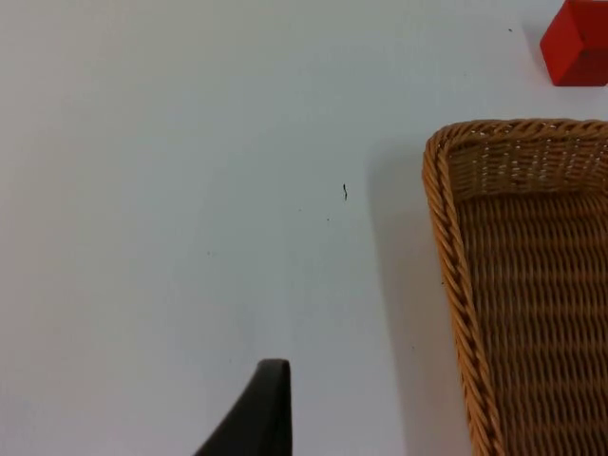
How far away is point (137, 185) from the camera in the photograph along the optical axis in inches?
16.25

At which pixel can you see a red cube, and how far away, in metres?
(578, 43), 0.449 metres

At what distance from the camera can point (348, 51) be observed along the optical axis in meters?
0.489

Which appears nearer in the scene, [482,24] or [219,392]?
[219,392]

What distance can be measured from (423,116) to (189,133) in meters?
0.186

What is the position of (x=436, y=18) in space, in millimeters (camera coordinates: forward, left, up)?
(518, -113, 194)

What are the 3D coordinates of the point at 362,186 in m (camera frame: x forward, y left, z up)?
(0.434, -0.041, 0.039)

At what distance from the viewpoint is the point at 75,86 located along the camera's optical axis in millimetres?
440

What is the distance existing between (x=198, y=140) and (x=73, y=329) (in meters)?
0.160

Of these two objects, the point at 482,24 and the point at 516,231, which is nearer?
the point at 516,231

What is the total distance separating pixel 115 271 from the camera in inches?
15.16

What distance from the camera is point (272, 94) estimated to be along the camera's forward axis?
46.0 cm

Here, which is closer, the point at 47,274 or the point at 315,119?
the point at 47,274

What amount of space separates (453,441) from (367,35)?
1.083 ft

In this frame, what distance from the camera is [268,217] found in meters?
0.414

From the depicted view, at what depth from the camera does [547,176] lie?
0.417m

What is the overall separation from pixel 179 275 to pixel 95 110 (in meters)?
0.146

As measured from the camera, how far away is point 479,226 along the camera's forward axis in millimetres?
417
